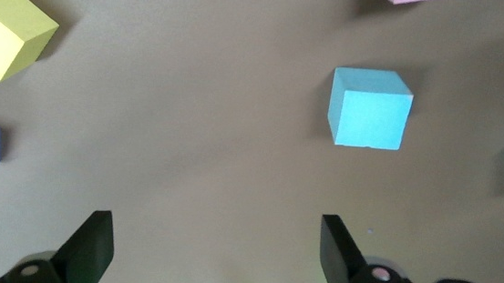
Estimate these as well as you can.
### Width across the light blue block, please. (in centimeters) Digits only.
7.6

